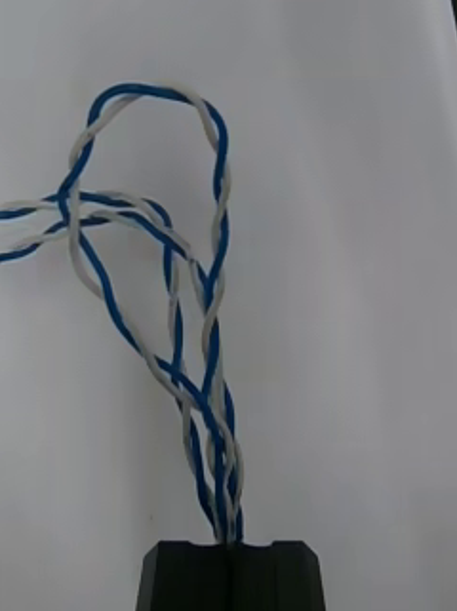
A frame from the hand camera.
What is the distance between the camera and pixel (349, 415)?
1: 80 millimetres
2: 145 millimetres
Answer:
2
depth from camera for pixel (336, 162)
1: 58 millimetres
2: 85 millimetres
3: 124 millimetres
4: 39 millimetres
Answer:
3
So how far away from us is pixel (317, 214) in this picture?
1: 60 millimetres
2: 128 millimetres
Answer:
2
